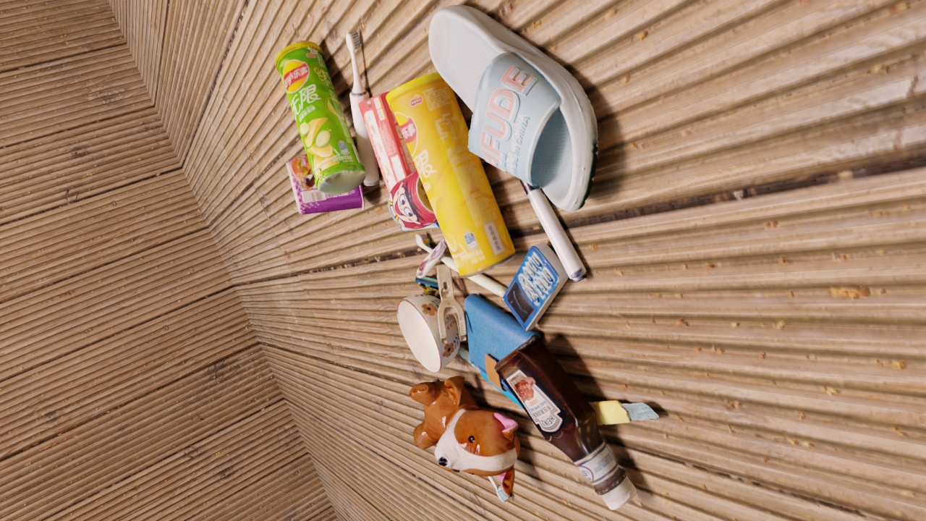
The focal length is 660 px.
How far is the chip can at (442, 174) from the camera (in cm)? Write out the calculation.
Opposite edges: (412, 79), (490, 267)
Real size across the line of sight ≈ 21.9 cm
Size in the image = √((490 − 412)² + (267 − 79)²) = 204 px
Depth = focal length × real size / size in the image = 660 × 21.9 / 204 = 70.9 cm
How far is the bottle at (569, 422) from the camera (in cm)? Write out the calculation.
Opposite edges: (510, 353), (631, 498)
Real size across the line of sight ≈ 20.4 cm
Size in the image = √((631 − 510)² + (498 − 353)²) = 189 px
Depth = focal length × real size / size in the image = 660 × 20.4 / 189 = 71.2 cm
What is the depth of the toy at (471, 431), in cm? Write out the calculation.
Opposite edges: (410, 390), (514, 478)
Real size across the line of sight ≈ 19.4 cm
Size in the image = √((514 − 410)² + (478 − 390)²) = 136 px
Depth = focal length × real size / size in the image = 660 × 19.4 / 136 = 94.1 cm
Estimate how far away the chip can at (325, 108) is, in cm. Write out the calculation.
Opposite edges: (295, 42), (344, 192)
Real size across the line of sight ≈ 22.3 cm
Size in the image = √((344 − 295)² + (192 − 42)²) = 158 px
Depth = focal length × real size / size in the image = 660 × 22.3 / 158 = 93.2 cm
